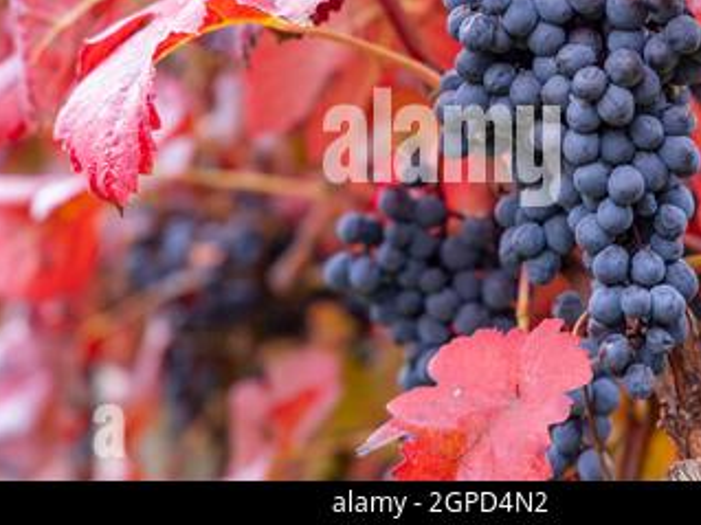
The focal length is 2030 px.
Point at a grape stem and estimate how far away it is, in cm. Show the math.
Location: (361, 47)
Endpoints: (273, 18), (440, 75)
Size in the image = √((440 - 273)² + (75 - 18)²) = 176 px
Physical size ≈ 6.6 cm
Depth = focal length × physical size / size in the image = 2030 × 6.6 / 176 = 76.1 cm
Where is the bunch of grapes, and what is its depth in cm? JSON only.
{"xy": [601, 141], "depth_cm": 66.8}
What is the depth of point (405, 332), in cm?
78.5
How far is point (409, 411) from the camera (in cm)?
67.6
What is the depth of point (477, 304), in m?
0.766
